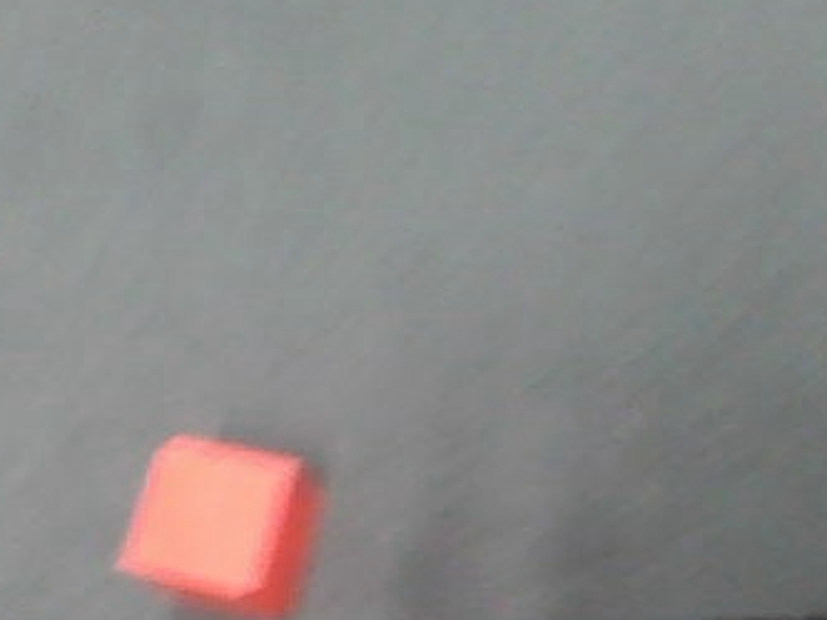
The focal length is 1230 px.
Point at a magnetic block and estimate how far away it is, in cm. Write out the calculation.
Location: (227, 514)
Edges: (139, 501), (312, 547)
Apparent size = sqrt((312 - 139)^2 + (547 - 501)^2) = 179 px
True size: about 4.9 cm
Depth = focal length * true size / apparent size = 1230 * 4.9 / 179 = 33.7 cm
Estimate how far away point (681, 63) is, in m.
0.376
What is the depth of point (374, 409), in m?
0.349
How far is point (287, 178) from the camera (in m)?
0.383
